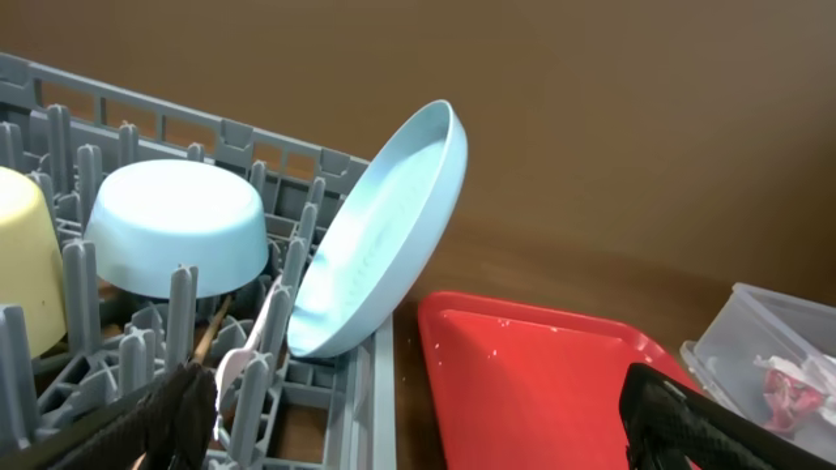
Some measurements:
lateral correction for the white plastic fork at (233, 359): left: 10.6 centimeters
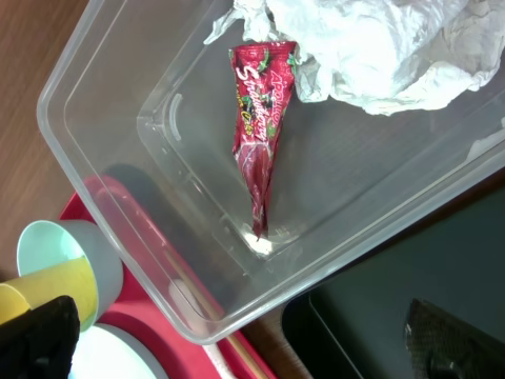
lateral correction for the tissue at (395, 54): right: 6.9 centimeters
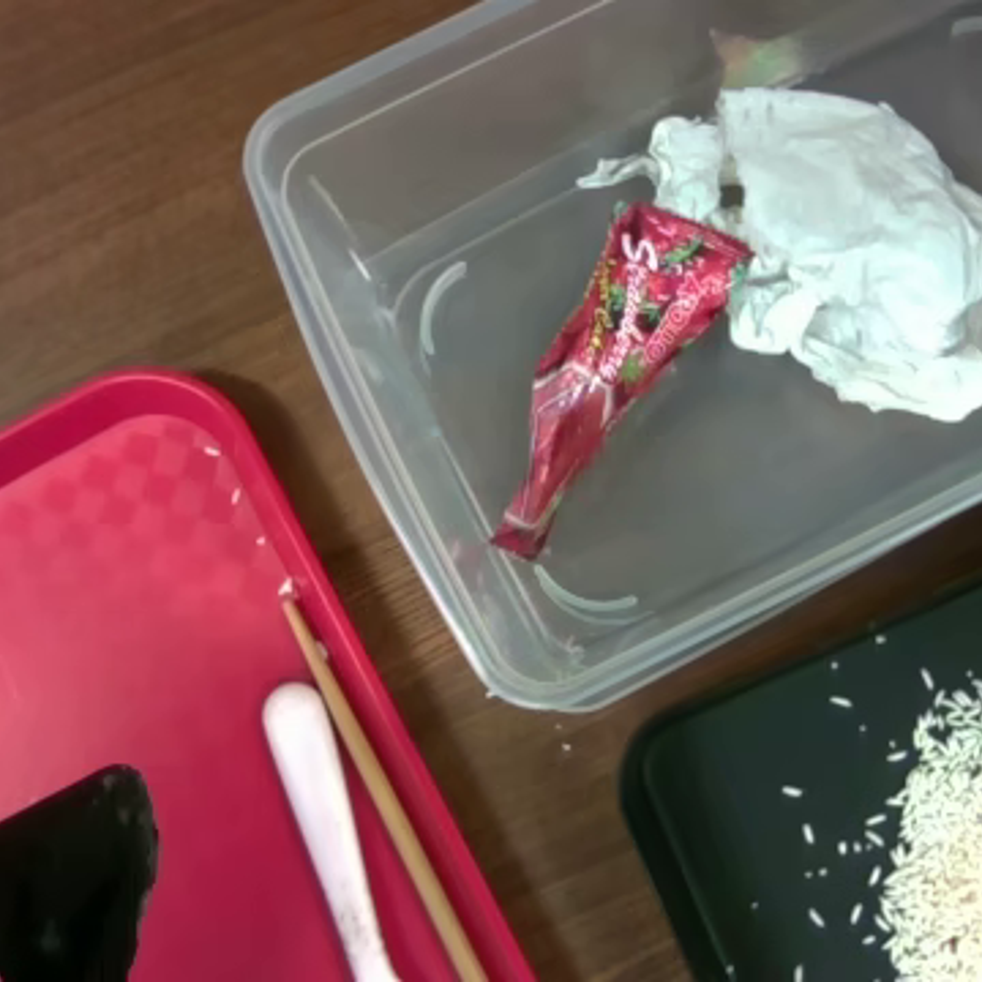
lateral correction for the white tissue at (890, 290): right: 9.6 centimeters
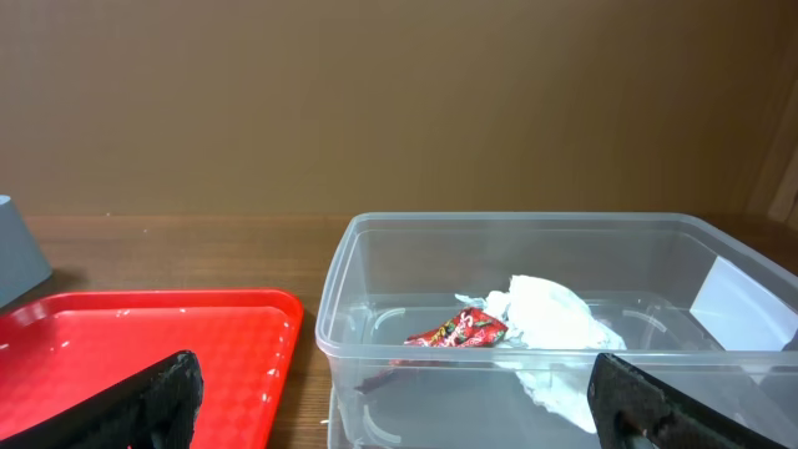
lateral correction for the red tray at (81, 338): left: 30.3 centimeters
